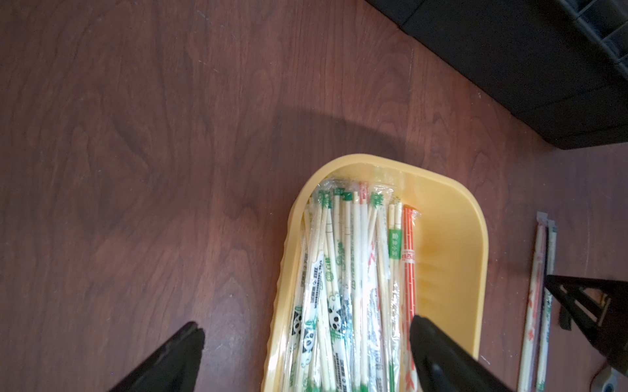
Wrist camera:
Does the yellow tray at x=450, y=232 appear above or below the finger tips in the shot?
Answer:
above
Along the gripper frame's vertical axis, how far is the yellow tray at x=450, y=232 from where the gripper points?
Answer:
down 2.8cm
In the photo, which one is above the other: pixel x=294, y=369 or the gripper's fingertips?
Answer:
the gripper's fingertips
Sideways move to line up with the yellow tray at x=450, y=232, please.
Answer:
right 12.7cm
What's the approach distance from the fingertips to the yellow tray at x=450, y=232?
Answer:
about 10.3cm
